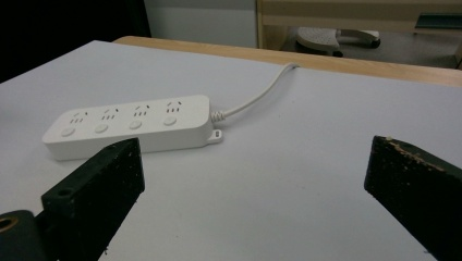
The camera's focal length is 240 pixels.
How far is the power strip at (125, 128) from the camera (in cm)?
28.4
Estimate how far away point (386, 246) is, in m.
0.175
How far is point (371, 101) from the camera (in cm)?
31.7
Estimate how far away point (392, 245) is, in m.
0.175
